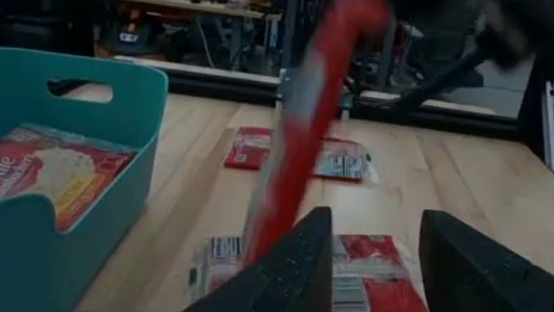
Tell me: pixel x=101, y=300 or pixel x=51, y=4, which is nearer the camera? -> In this photo, of pixel x=101, y=300 and pixel x=51, y=4, the one closer to the camera is pixel x=101, y=300.
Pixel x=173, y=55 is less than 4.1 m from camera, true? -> Yep.
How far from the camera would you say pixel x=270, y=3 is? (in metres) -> The estimated depth of pixel x=270, y=3 from the camera is 2.90 m.
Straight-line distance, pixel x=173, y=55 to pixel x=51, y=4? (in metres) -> A straight line from pixel x=173, y=55 to pixel x=51, y=4 would be 0.75 m long.
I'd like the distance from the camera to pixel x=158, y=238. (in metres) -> The camera's distance to pixel x=158, y=238 comes out to 0.40 m.
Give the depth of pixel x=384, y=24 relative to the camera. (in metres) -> From the lens, pixel x=384, y=24 is about 0.25 m away.
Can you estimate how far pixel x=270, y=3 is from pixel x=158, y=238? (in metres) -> The direct distance between pixel x=158, y=238 and pixel x=270, y=3 works out to 2.70 m.
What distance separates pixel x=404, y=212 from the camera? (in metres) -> In this image, the depth of pixel x=404, y=212 is roughly 0.49 m.
